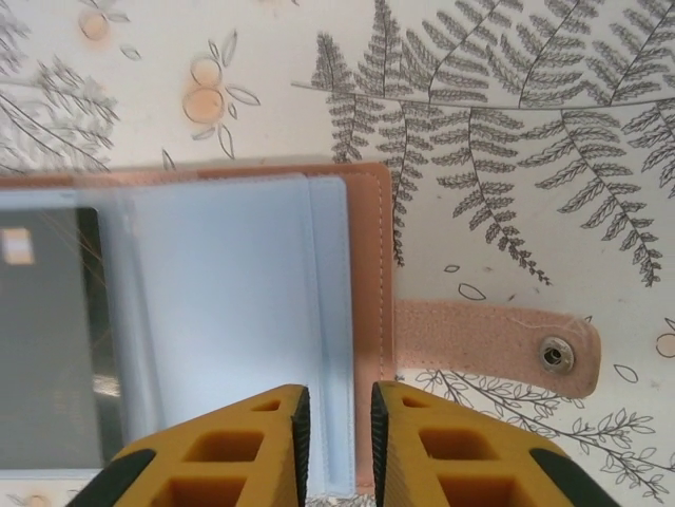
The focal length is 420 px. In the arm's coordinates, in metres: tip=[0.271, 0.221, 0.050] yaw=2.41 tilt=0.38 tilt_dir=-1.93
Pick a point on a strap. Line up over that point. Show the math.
Strap: at (490, 342)
Going straight down, the gripper lands at: (357, 350)
Error right in the image: about 0.039 m
Error up in the image: about 0.004 m
Image right, in the arm's axes = (cos(yaw), sin(yaw)) = (cos(2.41), sin(2.41)) = (-0.744, 0.668)
Image up, in the arm's axes = (-sin(yaw), cos(yaw)) = (-0.668, -0.744)
Move = error right * image right + error up * image up = 0.039 * (-0.744, 0.668) + 0.004 * (-0.668, -0.744) = (-0.032, 0.023) m
New position = tip + move = (0.271, 0.221) + (-0.032, 0.023) = (0.239, 0.244) m
Distance to move = sqrt((-0.032)^2 + 0.023^2) = 0.039 m
Lined up before moving (within 0.02 m)? 0.039 >= 0.02, so no
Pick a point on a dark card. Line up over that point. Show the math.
Dark card: at (47, 338)
Going straight down, the gripper lands at: (357, 350)
Error right in the image: about -0.101 m
Error up in the image: about 0.002 m
Image right, in the arm's axes = (cos(yaw), sin(yaw)) = (cos(2.41), sin(2.41)) = (-0.744, 0.668)
Image up, in the arm's axes = (-sin(yaw), cos(yaw)) = (-0.668, -0.744)
Move = error right * image right + error up * image up = -0.101 * (-0.744, 0.668) + 0.002 * (-0.668, -0.744) = (0.074, -0.069) m
New position = tip + move = (0.271, 0.221) + (0.074, -0.069) = (0.345, 0.152) m
Distance to move = sqrt(0.074^2 + (-0.069)^2) = 0.101 m
Lined up before moving (within 0.02 m)? 0.101 >= 0.02, so no
